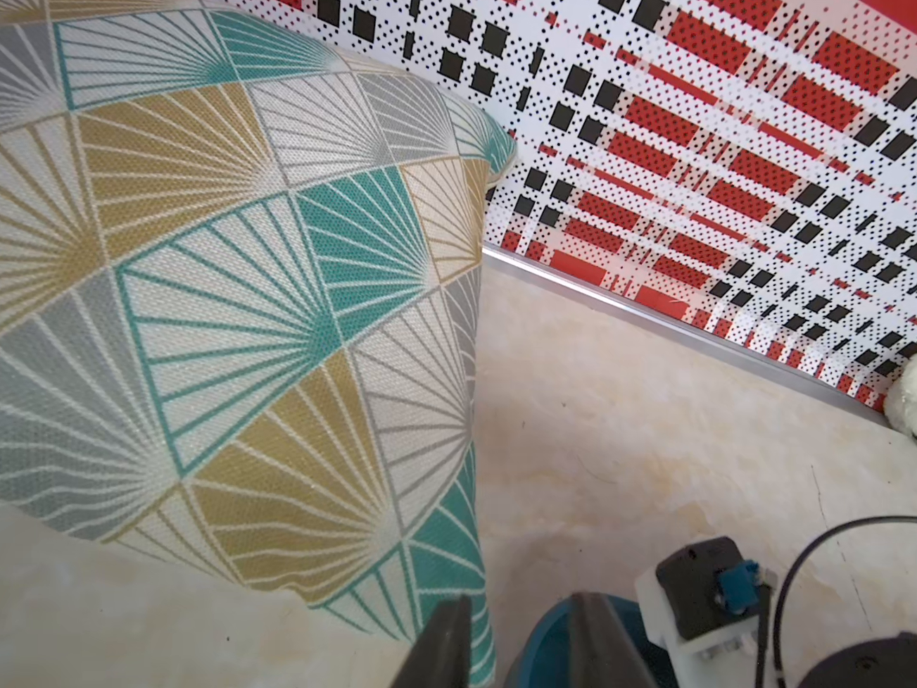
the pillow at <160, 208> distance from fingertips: 19 cm
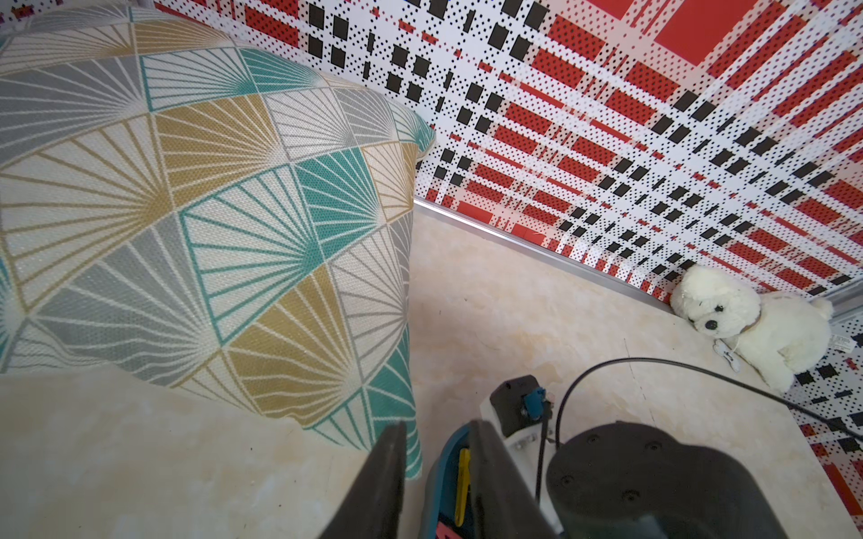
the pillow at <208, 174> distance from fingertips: 19 cm
